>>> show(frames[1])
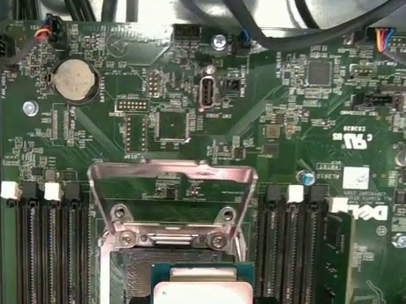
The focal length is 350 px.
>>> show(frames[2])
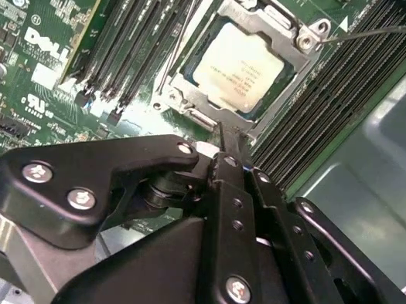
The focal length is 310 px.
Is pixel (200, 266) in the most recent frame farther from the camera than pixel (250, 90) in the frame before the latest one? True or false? false
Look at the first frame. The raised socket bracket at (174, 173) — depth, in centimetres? 18.0 cm
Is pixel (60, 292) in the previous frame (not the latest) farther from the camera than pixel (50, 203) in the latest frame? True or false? true
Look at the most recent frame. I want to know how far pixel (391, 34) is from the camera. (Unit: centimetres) 18.0 cm
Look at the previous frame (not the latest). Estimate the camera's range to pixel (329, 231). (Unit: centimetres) 17.3 cm
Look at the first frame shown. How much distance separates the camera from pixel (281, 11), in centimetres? 19.6 cm
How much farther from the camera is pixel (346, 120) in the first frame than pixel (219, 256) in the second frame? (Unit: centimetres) 11.8 cm
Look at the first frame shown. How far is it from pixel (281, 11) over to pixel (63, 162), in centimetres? 14.2 cm
